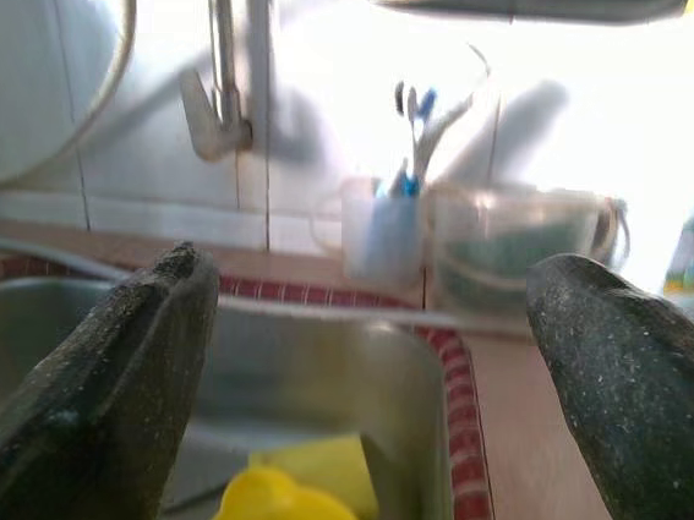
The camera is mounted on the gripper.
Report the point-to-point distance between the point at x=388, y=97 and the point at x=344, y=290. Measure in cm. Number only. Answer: 16.2
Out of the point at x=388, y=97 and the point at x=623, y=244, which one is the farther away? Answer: point at x=388, y=97
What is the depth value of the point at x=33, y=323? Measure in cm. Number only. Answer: 41.3
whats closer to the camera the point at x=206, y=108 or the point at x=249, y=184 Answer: point at x=206, y=108
